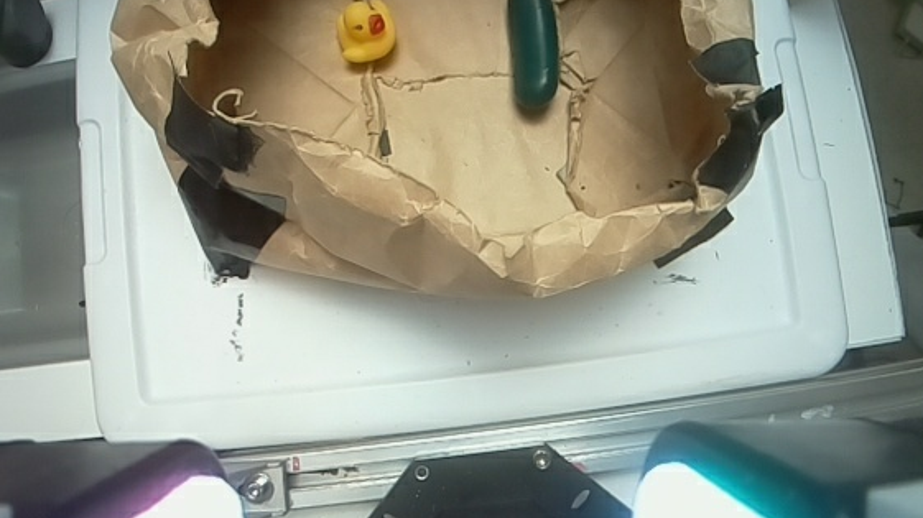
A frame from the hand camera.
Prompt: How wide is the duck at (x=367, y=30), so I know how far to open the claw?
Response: 0.032 m

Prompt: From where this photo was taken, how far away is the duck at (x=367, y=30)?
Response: 0.289 m

